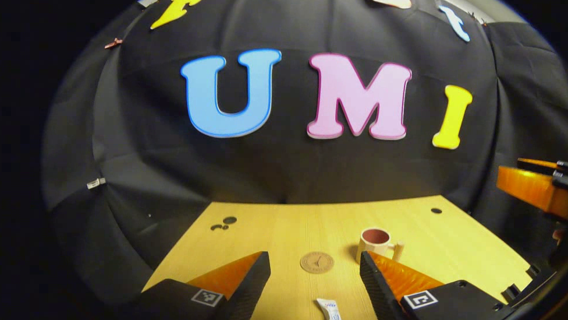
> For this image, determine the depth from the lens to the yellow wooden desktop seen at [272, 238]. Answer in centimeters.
The depth is 57.6 centimeters.
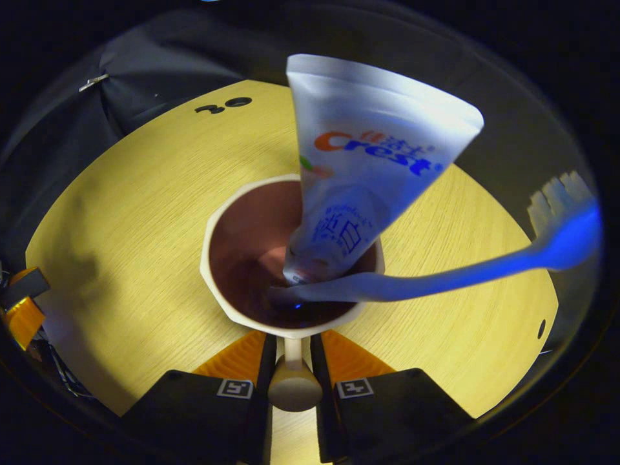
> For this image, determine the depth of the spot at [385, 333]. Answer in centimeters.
The depth is 16.2 centimeters.
